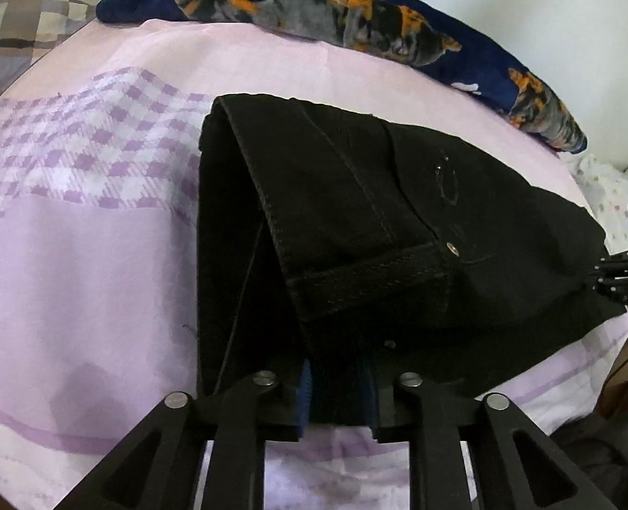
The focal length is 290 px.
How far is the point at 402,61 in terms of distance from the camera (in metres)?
0.38

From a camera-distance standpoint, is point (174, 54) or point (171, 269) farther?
point (174, 54)

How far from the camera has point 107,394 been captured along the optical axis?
0.10 meters

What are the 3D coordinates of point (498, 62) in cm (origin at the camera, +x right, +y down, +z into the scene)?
(33.3, -35.5, 36.0)

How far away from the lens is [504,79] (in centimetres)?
38.0

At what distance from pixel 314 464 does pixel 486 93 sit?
605 mm

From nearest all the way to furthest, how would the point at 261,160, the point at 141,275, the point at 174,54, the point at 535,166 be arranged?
1. the point at 261,160
2. the point at 141,275
3. the point at 174,54
4. the point at 535,166

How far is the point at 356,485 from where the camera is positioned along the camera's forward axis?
11.4 cm

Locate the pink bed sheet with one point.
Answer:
[74, 258]

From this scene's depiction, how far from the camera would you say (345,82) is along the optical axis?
293mm

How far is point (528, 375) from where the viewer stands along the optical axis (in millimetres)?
191

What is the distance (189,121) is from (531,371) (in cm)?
36.1

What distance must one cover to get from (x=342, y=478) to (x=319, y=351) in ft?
0.29

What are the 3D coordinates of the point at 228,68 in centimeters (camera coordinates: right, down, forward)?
(-8.9, -18.6, 23.7)

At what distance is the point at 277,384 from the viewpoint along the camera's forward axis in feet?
0.25

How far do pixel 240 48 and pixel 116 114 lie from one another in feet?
0.58

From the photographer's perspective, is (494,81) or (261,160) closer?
(261,160)

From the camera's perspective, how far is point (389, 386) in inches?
2.95
